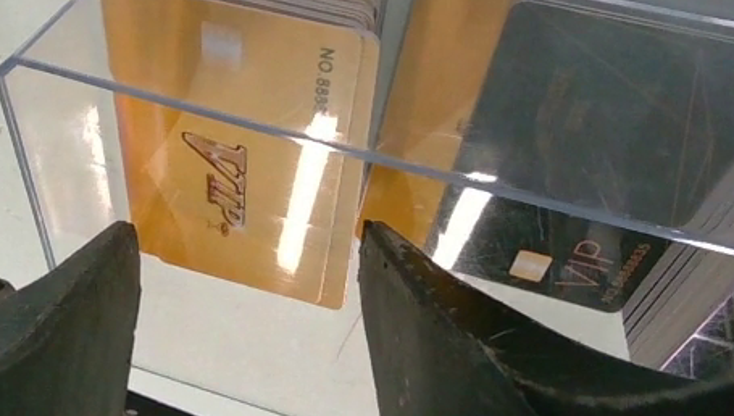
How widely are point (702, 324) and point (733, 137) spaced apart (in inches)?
1.57

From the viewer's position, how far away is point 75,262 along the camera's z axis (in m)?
0.110

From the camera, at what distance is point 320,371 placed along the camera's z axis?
279 millimetres

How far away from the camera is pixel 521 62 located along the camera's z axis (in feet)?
0.507

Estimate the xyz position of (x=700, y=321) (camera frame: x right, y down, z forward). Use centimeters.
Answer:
(6.9, 2.3, 16.2)

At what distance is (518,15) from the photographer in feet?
0.484

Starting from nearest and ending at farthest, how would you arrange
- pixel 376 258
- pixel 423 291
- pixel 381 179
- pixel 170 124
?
pixel 423 291 < pixel 376 258 < pixel 170 124 < pixel 381 179

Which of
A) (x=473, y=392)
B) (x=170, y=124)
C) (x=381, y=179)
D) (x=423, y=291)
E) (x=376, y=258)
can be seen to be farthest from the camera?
(x=381, y=179)

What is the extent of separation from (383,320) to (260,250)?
0.207 ft

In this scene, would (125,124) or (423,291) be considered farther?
(125,124)

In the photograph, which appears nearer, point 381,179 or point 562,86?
point 562,86

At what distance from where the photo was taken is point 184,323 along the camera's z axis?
277 mm

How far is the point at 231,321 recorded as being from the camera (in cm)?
26.7

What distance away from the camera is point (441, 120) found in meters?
0.169

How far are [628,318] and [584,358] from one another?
0.123 metres

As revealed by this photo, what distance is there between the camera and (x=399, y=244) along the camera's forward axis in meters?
0.129

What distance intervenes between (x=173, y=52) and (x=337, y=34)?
0.111 ft

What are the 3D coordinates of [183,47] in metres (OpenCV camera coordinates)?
(-0.037, -0.032, 0.133)

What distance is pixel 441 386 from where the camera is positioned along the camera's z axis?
0.087 meters

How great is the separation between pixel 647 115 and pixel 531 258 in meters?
0.053

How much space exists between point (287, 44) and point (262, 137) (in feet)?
0.082

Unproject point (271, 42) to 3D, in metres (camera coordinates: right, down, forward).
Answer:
(-0.018, -0.032, 0.131)

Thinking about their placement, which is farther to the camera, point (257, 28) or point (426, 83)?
point (426, 83)
